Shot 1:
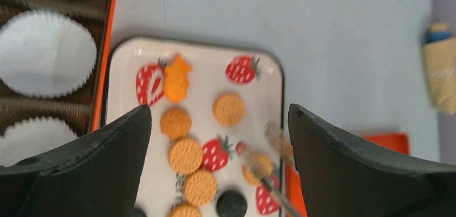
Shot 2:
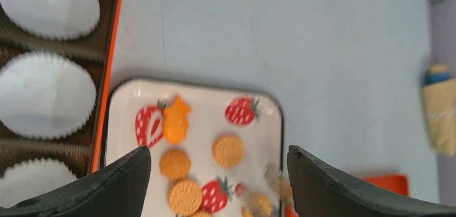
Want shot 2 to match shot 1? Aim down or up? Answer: down
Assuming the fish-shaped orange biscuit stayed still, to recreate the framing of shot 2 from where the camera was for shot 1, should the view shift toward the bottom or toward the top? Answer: toward the top
